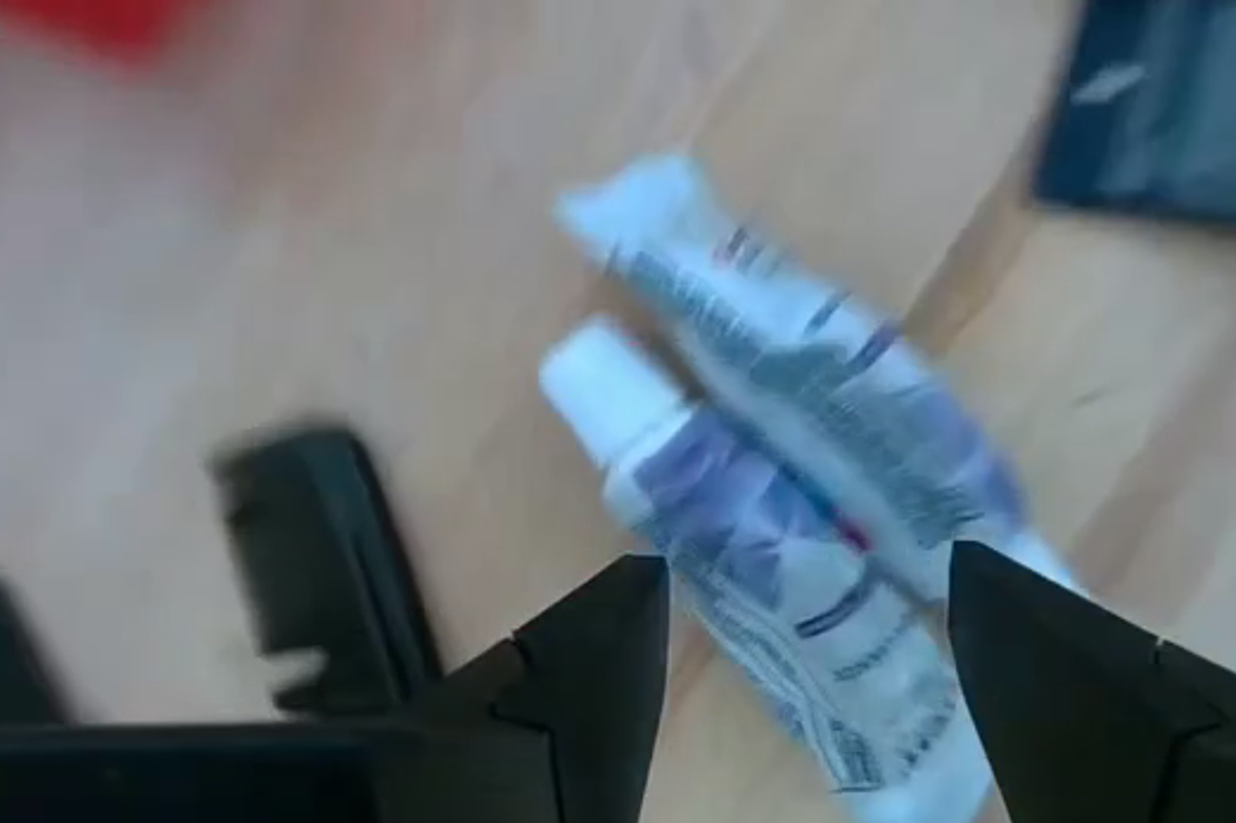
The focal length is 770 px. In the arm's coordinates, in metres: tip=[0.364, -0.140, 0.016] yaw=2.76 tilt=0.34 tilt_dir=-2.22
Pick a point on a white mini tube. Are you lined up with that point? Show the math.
White mini tube: at (831, 643)
Going straight down, the gripper lands at: (801, 563)
Offset right in the picture ~ 0.005 m
Offset up in the picture ~ -0.012 m
Picture right, in the arm's axes = (cos(yaw), sin(yaw)) = (cos(2.76), sin(2.76)) = (-0.928, 0.372)
Picture up, in the arm's axes = (-sin(yaw), cos(yaw)) = (-0.372, -0.928)
Move = offset right * picture right + offset up * picture up = 0.005 * (-0.928, 0.372) + (-0.012) * (-0.372, -0.928) = (0.000, 0.013) m
New position = tip + move = (0.364, -0.140) + (0.000, 0.013) = (0.364, -0.127) m
Length of the move = sqrt(0.000**2 + 0.013**2) = 0.013 m
Lined up (within 0.02 m)? 0.013 < 0.02, so yes
